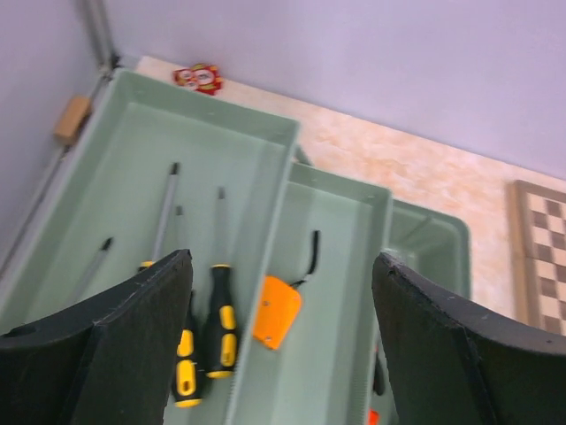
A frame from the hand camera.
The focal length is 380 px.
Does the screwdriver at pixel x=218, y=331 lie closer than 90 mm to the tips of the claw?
No.

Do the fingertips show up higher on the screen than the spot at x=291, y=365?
Yes.

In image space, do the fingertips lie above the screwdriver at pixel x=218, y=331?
Yes.

